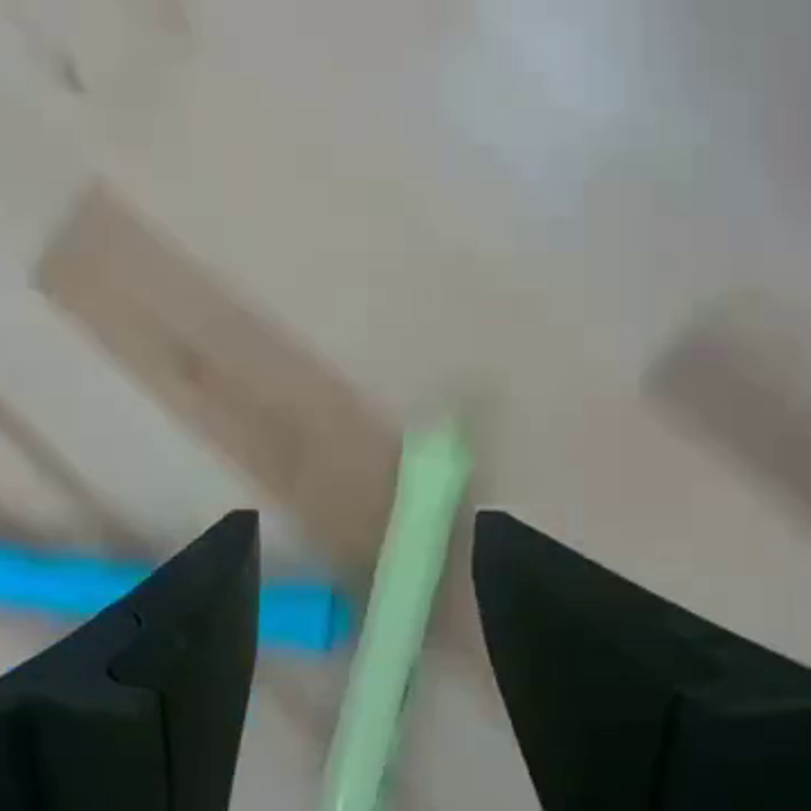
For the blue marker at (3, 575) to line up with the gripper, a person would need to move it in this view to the right.
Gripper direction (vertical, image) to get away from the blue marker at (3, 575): up.
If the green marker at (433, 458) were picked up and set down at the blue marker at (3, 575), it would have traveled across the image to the left.
